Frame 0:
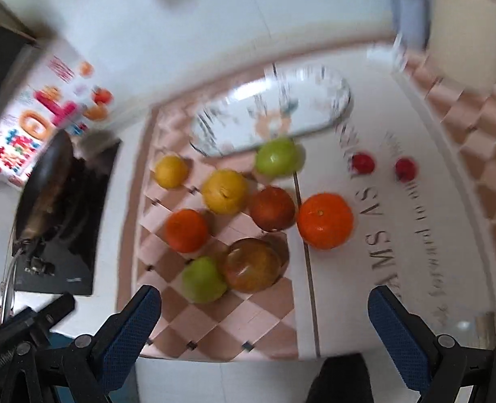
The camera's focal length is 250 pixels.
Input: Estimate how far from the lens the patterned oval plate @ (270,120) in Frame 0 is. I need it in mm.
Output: I'd estimate 384 mm.
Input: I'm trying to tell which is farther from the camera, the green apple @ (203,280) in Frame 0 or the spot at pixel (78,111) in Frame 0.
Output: I think the spot at pixel (78,111) in Frame 0.
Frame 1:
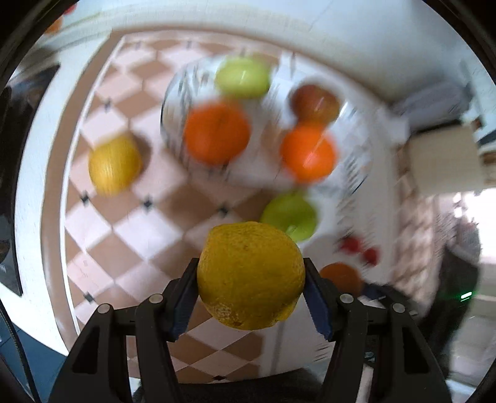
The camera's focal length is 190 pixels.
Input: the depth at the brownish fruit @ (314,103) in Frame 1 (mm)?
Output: The camera is 175 mm from the brownish fruit @ (314,103) in Frame 1.
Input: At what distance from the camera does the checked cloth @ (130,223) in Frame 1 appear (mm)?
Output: Looks like 172 mm.
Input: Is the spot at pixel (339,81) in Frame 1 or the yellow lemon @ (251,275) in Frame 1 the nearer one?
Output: The yellow lemon @ (251,275) in Frame 1 is closer.
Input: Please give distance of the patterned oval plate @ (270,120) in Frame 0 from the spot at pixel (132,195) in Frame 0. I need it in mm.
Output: It comes to 295 mm.
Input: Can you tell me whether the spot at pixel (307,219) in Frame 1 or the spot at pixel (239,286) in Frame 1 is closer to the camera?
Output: I'd say the spot at pixel (239,286) in Frame 1.
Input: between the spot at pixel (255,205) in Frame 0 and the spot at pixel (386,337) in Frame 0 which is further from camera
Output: Probably the spot at pixel (255,205) in Frame 0.
